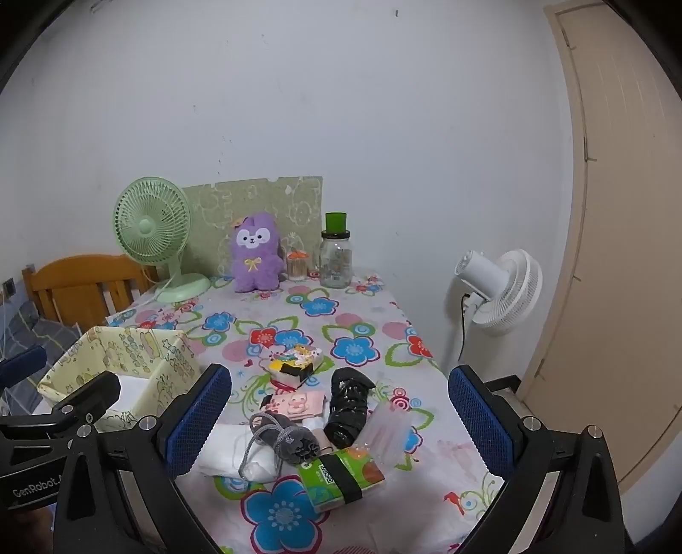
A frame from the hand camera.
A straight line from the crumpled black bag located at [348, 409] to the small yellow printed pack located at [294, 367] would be 10.9 cm long.
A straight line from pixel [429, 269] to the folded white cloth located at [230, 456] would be 79.4 cm long.
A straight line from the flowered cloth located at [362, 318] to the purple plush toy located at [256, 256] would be 31.3 cm long.
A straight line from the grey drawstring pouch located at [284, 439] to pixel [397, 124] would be 80.3 cm long.
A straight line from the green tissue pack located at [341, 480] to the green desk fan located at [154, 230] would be 59.2 cm long.
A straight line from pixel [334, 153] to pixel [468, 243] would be 53.4 cm long.
